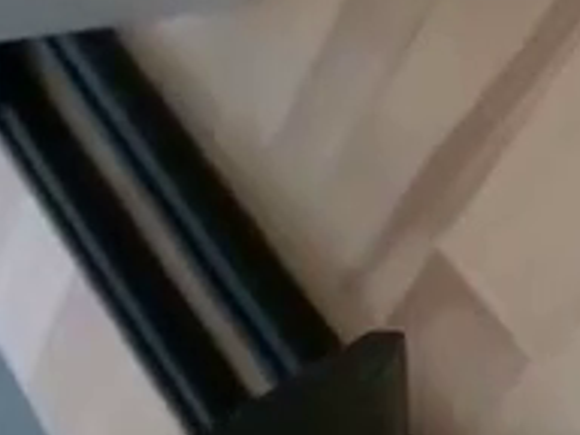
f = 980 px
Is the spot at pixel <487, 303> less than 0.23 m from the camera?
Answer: No.
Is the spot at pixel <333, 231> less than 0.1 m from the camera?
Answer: No.
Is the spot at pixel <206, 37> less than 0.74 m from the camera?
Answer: Yes.
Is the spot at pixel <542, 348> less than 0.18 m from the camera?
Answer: No.
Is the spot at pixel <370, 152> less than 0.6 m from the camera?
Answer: Yes.
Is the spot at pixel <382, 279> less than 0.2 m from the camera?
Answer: No.
